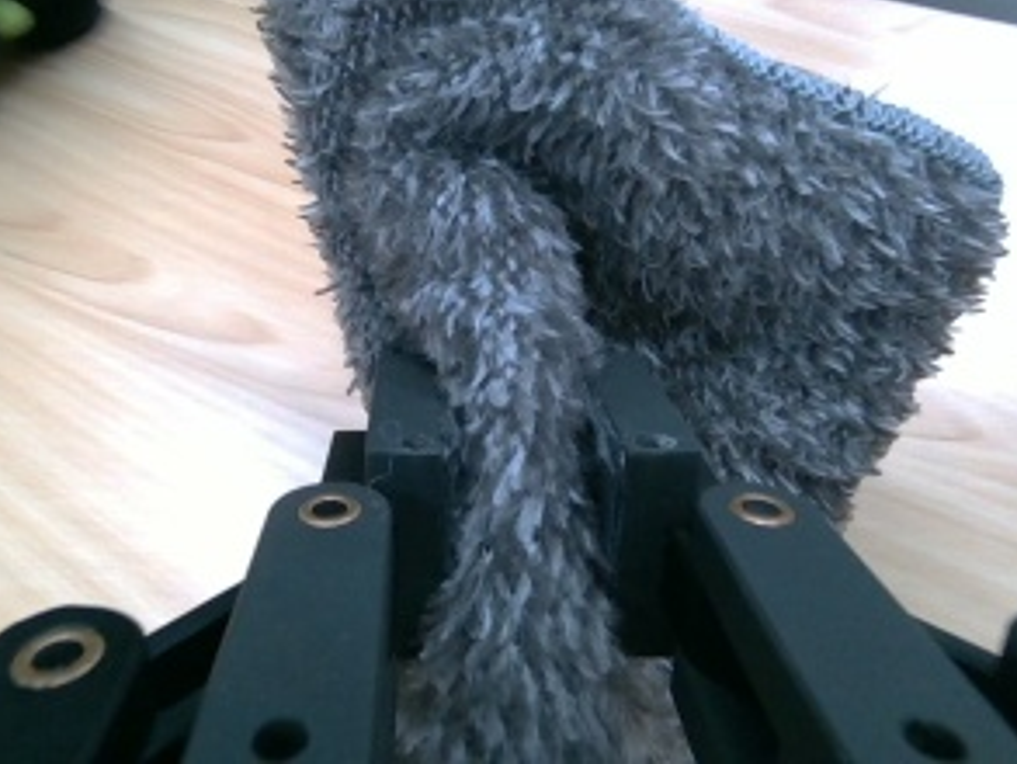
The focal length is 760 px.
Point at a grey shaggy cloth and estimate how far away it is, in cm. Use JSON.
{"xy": [602, 185], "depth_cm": 9.4}
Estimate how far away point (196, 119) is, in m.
0.271
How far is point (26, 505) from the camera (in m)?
0.180
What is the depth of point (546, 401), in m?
0.081
